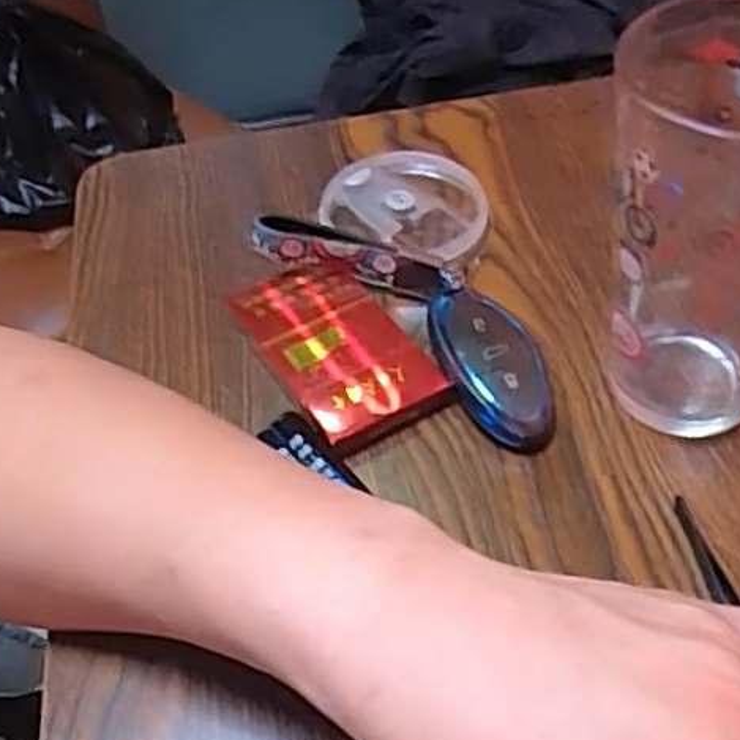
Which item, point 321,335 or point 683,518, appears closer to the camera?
point 683,518

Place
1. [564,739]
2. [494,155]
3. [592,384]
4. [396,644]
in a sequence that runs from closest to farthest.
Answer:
[564,739] < [396,644] < [592,384] < [494,155]

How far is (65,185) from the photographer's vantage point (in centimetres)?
97.7

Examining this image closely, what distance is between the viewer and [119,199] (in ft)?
1.656

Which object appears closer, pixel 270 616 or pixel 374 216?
pixel 270 616

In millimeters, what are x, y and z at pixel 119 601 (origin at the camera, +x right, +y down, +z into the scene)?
(-76, 70, 283)

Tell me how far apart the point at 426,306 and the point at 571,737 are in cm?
23.9

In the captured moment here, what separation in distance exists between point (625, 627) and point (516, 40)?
3.113 ft

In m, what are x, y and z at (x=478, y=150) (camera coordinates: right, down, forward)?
(0.060, -0.121, 0.524)

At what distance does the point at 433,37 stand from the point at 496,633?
0.966 meters

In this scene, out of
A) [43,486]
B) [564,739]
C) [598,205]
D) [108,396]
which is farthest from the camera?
[598,205]

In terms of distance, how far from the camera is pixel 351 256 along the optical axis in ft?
1.396

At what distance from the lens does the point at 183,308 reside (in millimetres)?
444

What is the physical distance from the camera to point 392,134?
0.540 meters

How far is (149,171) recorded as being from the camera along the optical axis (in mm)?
516

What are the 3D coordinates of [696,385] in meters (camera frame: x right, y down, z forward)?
(0.133, 0.006, 0.381)

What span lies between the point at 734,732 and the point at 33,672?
0.526 meters

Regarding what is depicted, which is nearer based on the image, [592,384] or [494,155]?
[592,384]

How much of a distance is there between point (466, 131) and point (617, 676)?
0.366 metres

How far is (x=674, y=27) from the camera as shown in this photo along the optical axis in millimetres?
315

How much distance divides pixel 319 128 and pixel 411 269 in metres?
0.147

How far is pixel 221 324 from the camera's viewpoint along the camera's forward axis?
430 mm

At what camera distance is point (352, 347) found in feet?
1.306
